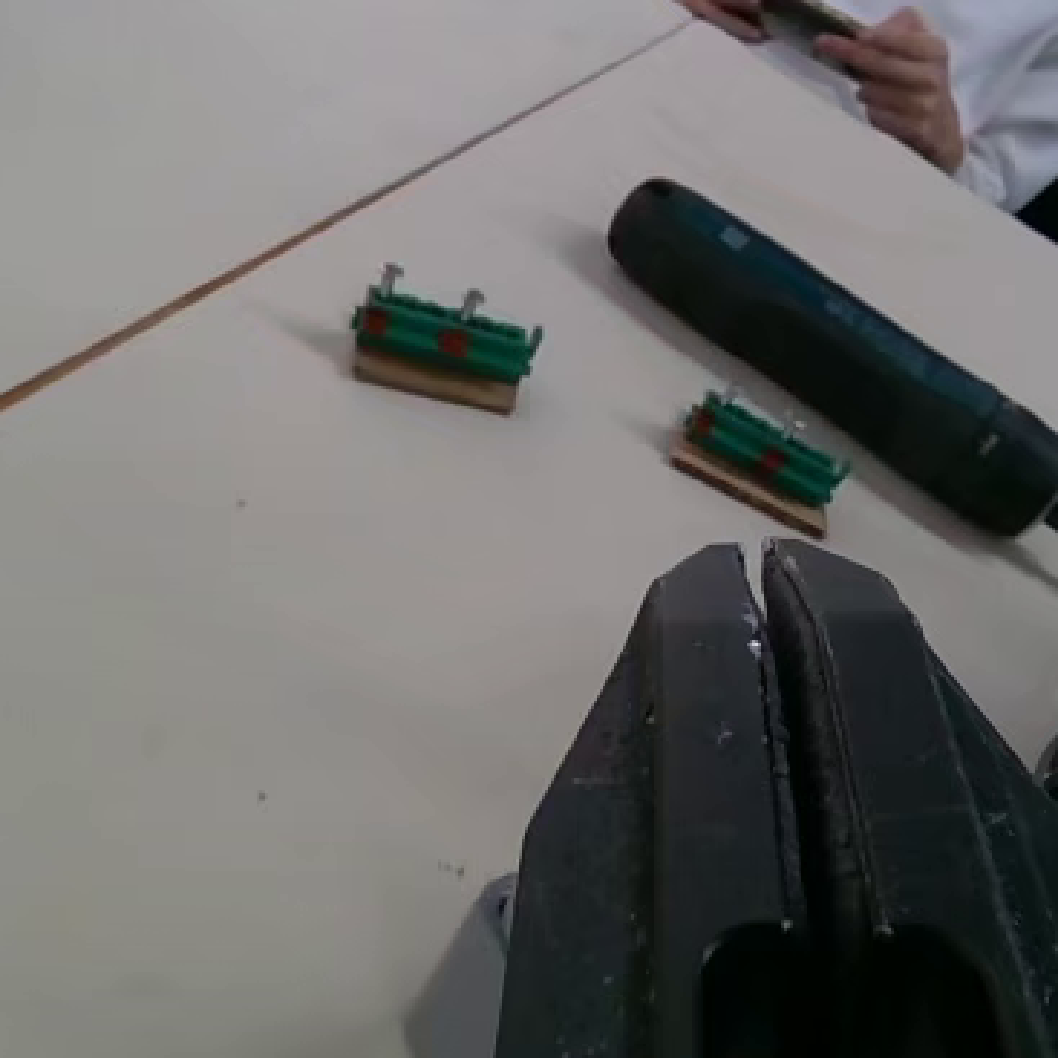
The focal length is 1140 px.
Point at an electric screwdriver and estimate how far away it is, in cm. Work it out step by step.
Location: (975, 448)
Endpoints: (856, 439), (920, 343)
Size in pixels = sqrt((920 - 856)**2 + (439 - 343)**2) = 115 px
True size ~ 3.7 cm
Depth = focal length * true size / size in pixels = 1140 * 3.7 / 115 = 36.7 cm
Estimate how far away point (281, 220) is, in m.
0.316
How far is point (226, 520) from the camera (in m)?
0.236
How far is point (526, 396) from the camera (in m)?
0.310
